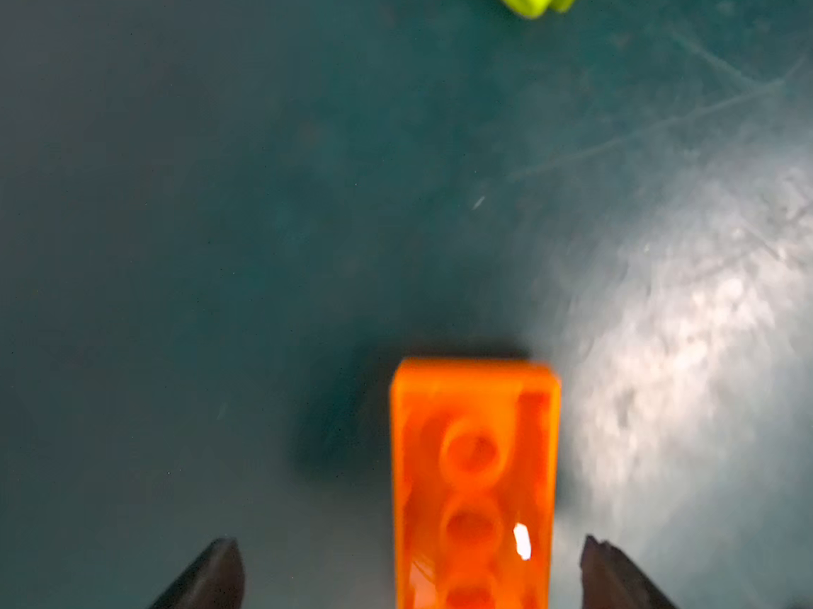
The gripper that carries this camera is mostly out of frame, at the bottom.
**Tell me how to nudge the arm so it's aiming right at the orange oblong lego brick at (x=474, y=518). Report lengths in centimetres. Round it. Positive means right and down.**
(+1, -1)

